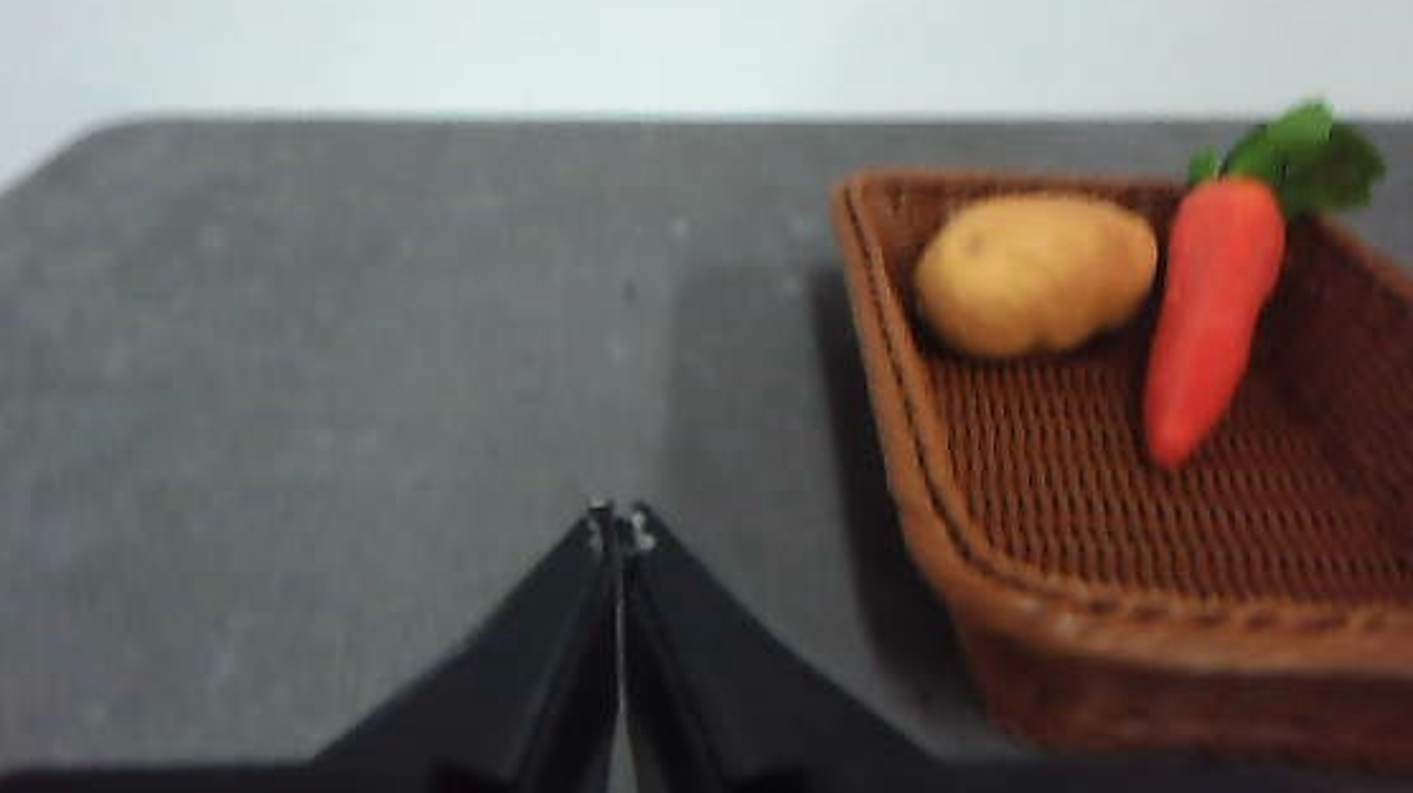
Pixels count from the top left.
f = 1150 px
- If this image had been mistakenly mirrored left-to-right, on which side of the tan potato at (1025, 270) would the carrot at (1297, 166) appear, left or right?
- Left.
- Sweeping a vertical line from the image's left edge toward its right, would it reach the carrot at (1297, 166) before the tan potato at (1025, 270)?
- No.
